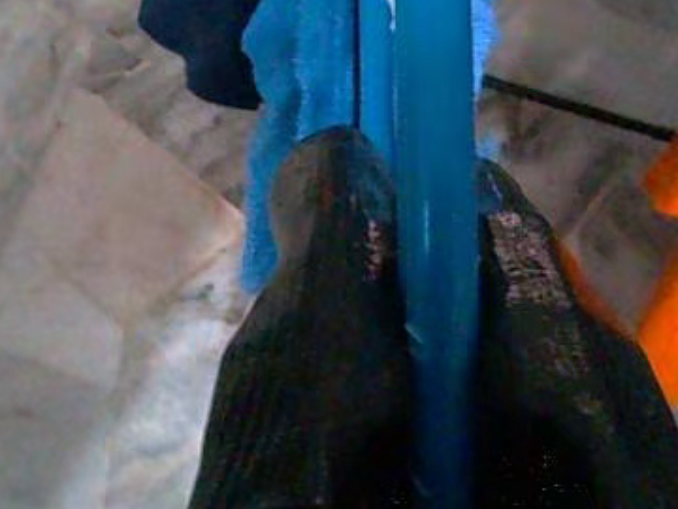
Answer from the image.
the surface at (155, 132) depth from viewpoint: 103.5 centimeters
distance to the surface at (142, 102) minus distance to the surface at (27, 415): 25.1 centimeters
the surface at (68, 2)-the surface at (8, 287) closer to camera: the surface at (8, 287)
depth at the surface at (586, 108): 110.6 centimeters
